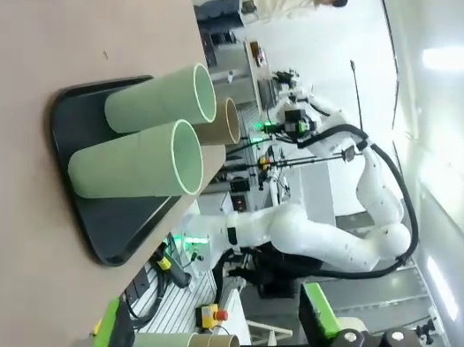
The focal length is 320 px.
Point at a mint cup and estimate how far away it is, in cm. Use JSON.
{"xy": [181, 94], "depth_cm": 41.8}
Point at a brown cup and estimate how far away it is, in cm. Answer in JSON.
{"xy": [224, 131], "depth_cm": 55.8}
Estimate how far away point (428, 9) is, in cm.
236.1
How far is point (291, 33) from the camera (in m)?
2.857
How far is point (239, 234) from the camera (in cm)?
94.9
